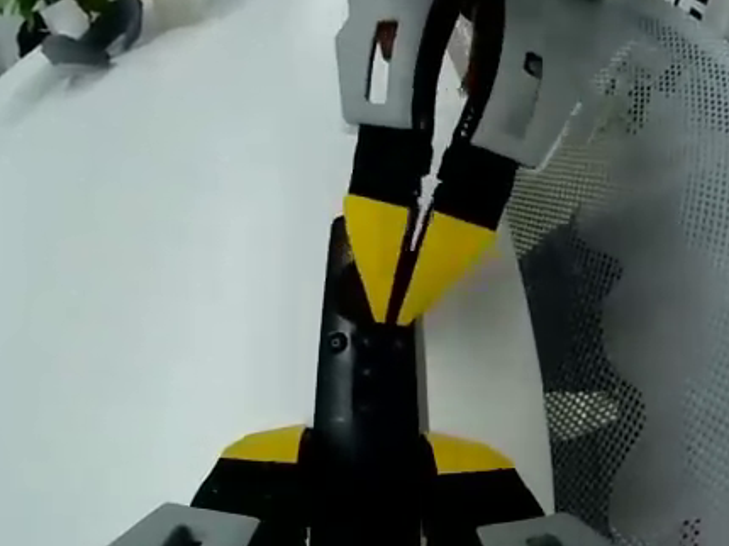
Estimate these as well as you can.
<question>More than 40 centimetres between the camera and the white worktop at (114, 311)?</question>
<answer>No</answer>
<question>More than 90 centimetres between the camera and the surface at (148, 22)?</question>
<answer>No</answer>
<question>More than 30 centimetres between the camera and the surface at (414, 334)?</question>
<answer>No</answer>
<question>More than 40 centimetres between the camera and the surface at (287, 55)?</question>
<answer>No</answer>
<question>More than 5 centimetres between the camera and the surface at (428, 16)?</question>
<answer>Yes</answer>
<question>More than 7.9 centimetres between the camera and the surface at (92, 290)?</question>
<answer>Yes</answer>
